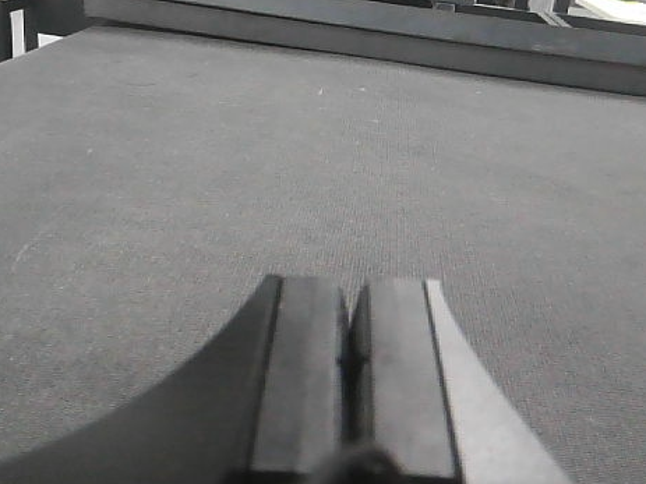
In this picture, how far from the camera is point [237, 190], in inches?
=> 20.2 in
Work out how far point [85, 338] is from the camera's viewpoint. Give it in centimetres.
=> 33.8 cm
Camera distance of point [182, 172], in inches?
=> 21.1 in
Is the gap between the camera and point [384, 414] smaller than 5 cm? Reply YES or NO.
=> NO
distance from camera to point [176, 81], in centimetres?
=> 75.2 cm
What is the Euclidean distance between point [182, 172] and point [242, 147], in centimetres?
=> 7.9 cm
